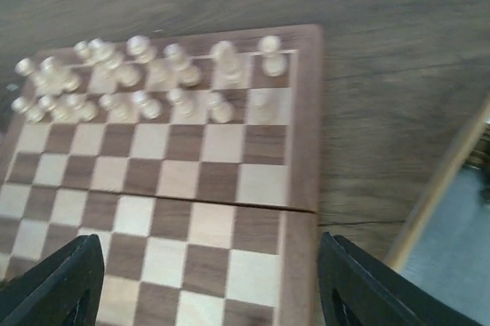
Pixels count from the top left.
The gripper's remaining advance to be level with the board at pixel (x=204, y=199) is 130 mm.
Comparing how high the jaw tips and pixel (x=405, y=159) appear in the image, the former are lower.
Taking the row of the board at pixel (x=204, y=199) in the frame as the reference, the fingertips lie below it.
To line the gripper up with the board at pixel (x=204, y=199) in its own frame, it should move 3 mm to the left and 75 mm down.
